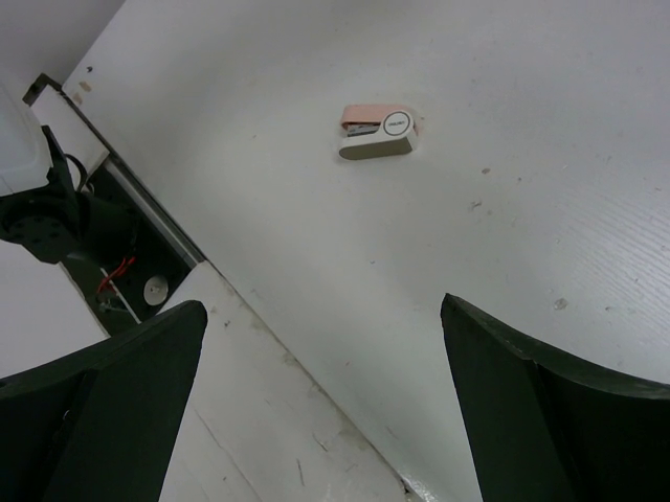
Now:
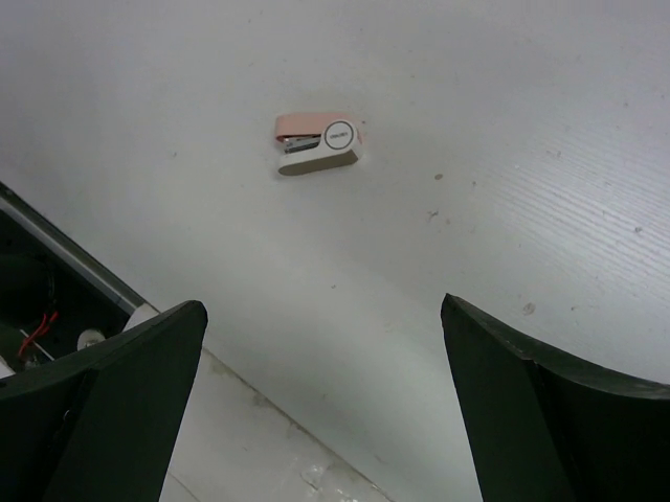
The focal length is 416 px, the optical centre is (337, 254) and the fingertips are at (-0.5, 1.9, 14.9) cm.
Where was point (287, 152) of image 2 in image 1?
[349, 136]
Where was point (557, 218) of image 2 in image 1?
[600, 218]
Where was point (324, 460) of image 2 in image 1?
[337, 425]
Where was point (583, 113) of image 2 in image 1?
[639, 121]
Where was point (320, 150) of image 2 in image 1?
[378, 135]
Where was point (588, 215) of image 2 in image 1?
[634, 219]
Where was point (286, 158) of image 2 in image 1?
[347, 141]
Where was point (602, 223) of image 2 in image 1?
[648, 227]
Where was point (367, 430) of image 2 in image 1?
[383, 401]
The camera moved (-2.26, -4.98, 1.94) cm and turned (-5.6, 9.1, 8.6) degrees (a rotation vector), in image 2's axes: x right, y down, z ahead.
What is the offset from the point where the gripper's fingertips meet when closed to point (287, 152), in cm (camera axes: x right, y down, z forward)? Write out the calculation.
In image 1: (349, 136)
Lens distortion: small
Corrected for the turn = (349, 136) rotated by (5.6, -9.1, -8.6) degrees = (260, 94)
Shift in y = 94 − 152 = -58 px
Pixels from centre = 94 − 254 = -160 px
Depth = (focal length × move down − pixels from centre × move ahead) ÷ shift = (416 × (-4.98) − (-160) × 1.94) ÷ (-58) = (-2071.68 − (-310.4)) ÷ (-58) = -1761.28 ÷ (-58) = 30.4 cm
Right of the camera = (x − centre x) × depth ÷ focal length = (287 − 337) × 30.4 ÷ 416 = -3.7 cm
Down from the camera = (y − centre y) × depth ÷ focal length = (152 − 254) × 30.4 ÷ 416 = -7.5 cm
Offset = (right, down, depth) − fingertips = (-3.7, -7.5, 30.4) − (-0.5, 1.9, 14.9) = (-3.2, -9.4, 15.5) cm
Between the fingers? no
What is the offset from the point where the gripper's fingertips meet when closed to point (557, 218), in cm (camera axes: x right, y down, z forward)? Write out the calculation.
In image 1: (600, 218)
Lens distortion: small
Corrected for the turn = (600, 218) rotated by (5.6, -9.1, -8.6) degrees = (509, 149)
Shift in y = 149 − 218 = -69 px
Pixels from centre = 149 − 254 = -105 px
Depth = (focal length × move down − pixels from centre × move ahead) ÷ shift = (416 × (-4.98) − (-105) × 1.94) ÷ (-69) = (-2071.68 − (-203.7)) ÷ (-69) = -1867.98 ÷ (-69) = 27.1 cm
Right of the camera ≈ 14.5 cm
Down from the camera ≈ -2.4 cm
Offset = (right, down, depth) − fingertips = (14.5, -2.4, 27.1) − (-0.5, 1.9, 14.9) = (15.0, -4.3, 12.2) cm
Between the fingers? no
